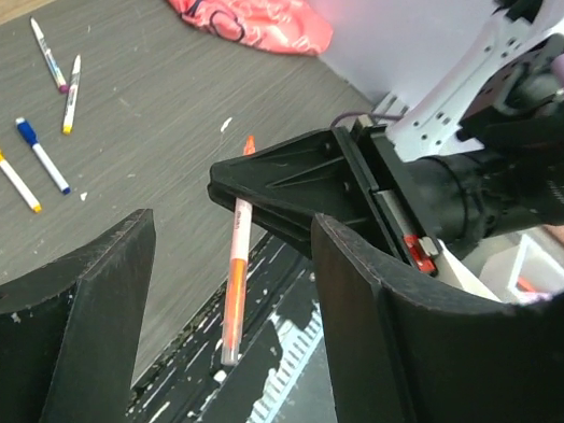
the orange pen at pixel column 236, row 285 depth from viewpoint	214 millimeters
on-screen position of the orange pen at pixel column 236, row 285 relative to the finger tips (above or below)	below
